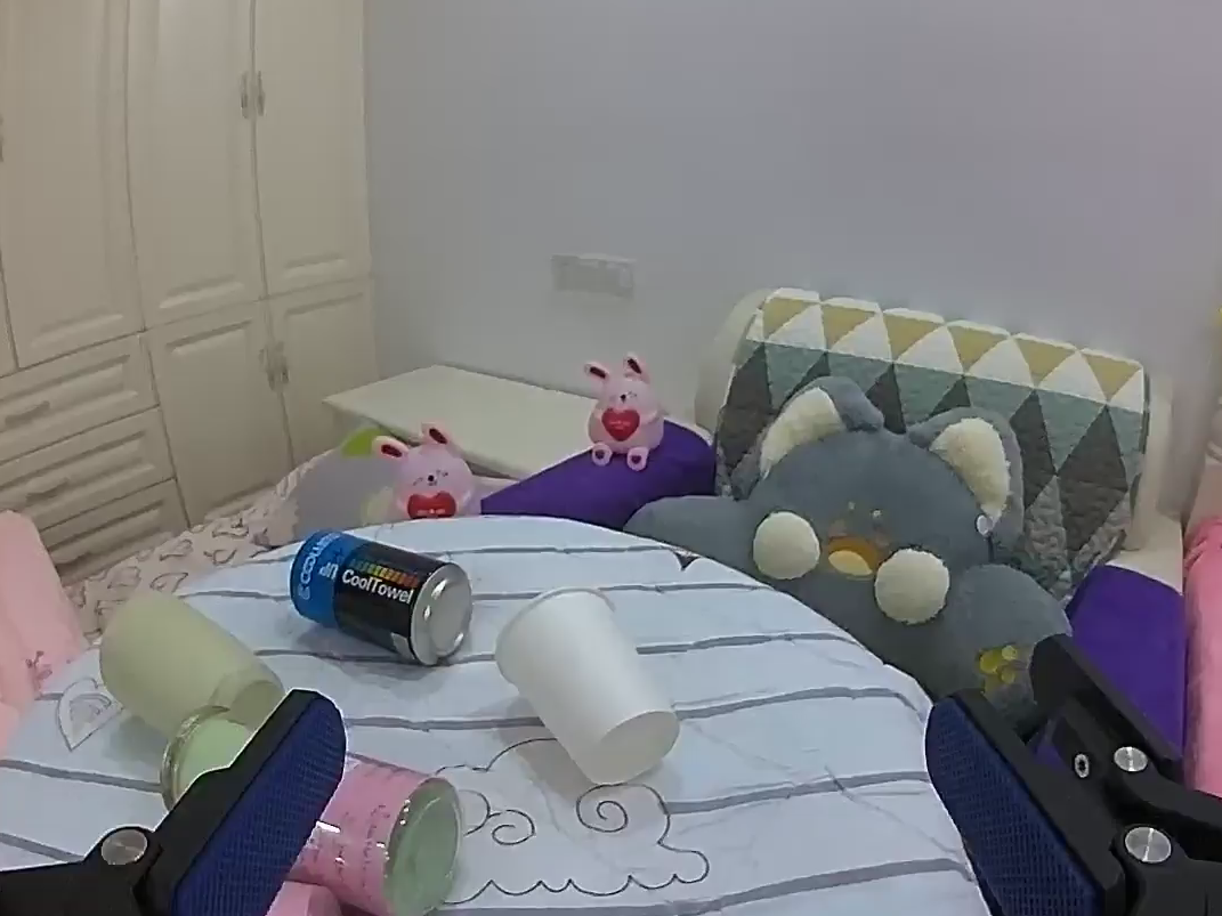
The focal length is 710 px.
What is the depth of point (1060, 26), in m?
0.745
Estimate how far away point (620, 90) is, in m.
1.313
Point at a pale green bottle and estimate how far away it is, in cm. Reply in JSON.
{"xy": [191, 664], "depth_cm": 31.2}
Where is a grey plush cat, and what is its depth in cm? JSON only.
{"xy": [884, 553], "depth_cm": 84.5}
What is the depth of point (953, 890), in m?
0.259
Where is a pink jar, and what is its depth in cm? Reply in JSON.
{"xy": [385, 841], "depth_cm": 22.9}
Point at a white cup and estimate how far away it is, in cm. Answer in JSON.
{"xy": [588, 685], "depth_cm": 32.6}
